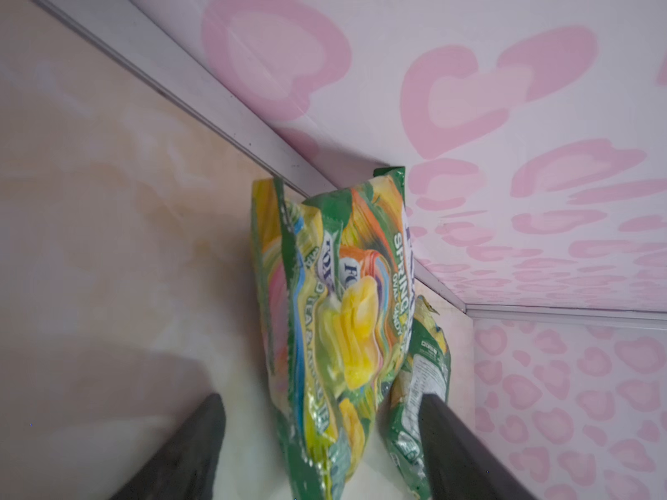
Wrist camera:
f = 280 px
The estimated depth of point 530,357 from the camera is 0.700 m.
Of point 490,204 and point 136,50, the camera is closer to point 136,50.
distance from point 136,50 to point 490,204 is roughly 0.234 m
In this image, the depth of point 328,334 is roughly 0.107 m.
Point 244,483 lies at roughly 0.105 m from the camera.
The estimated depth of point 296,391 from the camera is 0.088 m.
